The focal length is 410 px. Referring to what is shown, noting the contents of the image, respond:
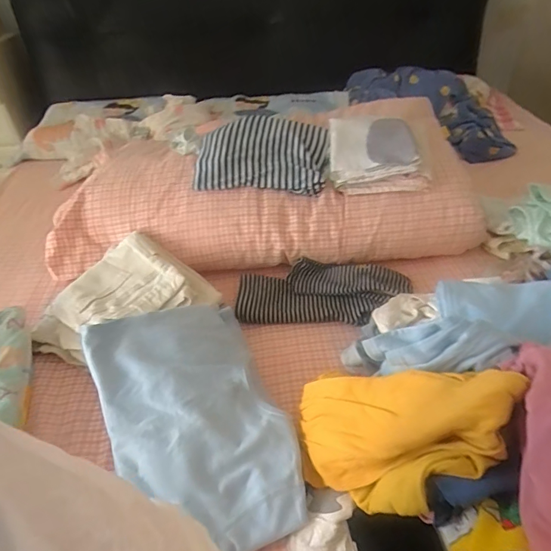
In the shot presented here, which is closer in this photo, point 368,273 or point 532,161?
point 368,273

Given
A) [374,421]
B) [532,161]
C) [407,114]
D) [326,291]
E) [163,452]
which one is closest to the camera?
[374,421]

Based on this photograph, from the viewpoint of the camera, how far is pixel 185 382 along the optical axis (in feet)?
1.775

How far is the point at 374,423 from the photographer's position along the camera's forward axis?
449mm

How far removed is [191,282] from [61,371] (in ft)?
0.831

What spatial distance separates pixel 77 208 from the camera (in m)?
0.806

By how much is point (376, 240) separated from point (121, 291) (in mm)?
479

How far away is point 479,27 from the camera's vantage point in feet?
5.779

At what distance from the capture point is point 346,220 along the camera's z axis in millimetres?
783

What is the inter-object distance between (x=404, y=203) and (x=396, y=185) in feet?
0.122

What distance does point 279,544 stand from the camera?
469 mm

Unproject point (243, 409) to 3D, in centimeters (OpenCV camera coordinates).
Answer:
(-4.2, 17.6, 54.0)

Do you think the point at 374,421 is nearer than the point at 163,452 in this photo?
Yes

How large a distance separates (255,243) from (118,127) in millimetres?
757

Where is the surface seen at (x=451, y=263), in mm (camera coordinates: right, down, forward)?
(356, -25, 832)

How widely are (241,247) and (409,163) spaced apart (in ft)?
1.163

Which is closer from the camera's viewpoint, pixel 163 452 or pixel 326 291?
pixel 163 452

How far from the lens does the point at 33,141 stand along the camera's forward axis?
1213 millimetres

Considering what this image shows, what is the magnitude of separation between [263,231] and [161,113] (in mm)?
713

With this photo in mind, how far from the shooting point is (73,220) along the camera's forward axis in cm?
80.2

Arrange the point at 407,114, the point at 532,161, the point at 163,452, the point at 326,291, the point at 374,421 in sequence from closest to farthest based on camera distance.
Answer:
the point at 374,421 < the point at 163,452 < the point at 326,291 < the point at 407,114 < the point at 532,161

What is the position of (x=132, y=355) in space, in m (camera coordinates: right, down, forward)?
(-0.198, 0.110, 0.567)

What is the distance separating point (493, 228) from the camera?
83.5 cm
